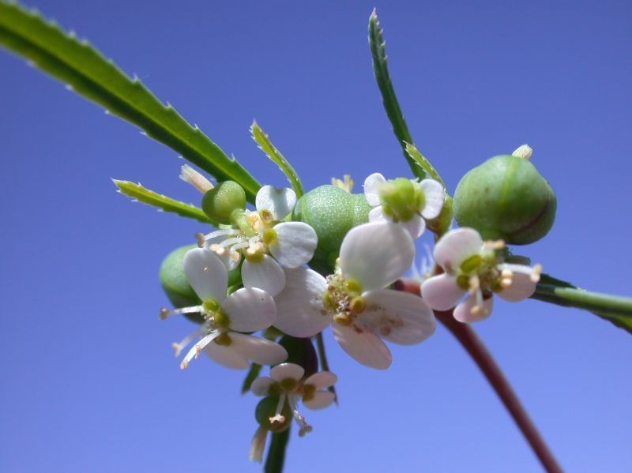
### need distance the flower cluster seen at <332, 291> to the green seed capsule seen at <505, 200>
Use inches.
0.3

### Please tell me the depth of the green leaf seen at <389, 92> as seen from the camera. Use inches.
1.9

### camera to the white flower seen at <359, 296> distance pls
Use inches.
1.6

### Along its longest axis, how long is the flower cluster, in inches?
0.7

